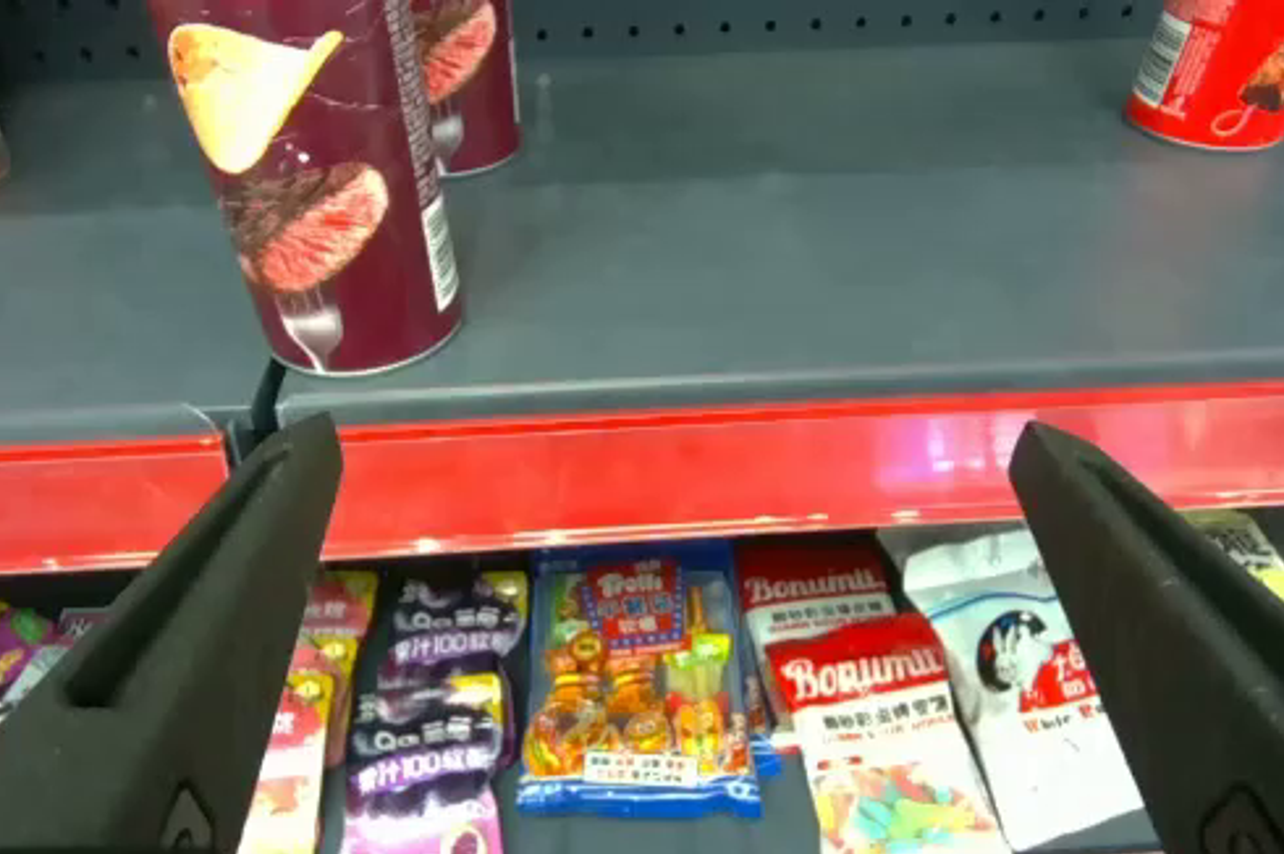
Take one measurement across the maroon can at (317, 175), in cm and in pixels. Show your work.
Actual size ~ 6.0 cm
Edge pixels: (218, 194), (434, 153)
Apparent size = sqrt((434 - 218)**2 + (194 - 153)**2) = 220 px
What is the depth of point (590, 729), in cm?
59.3
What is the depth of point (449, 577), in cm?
70.8
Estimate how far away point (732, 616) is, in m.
0.659
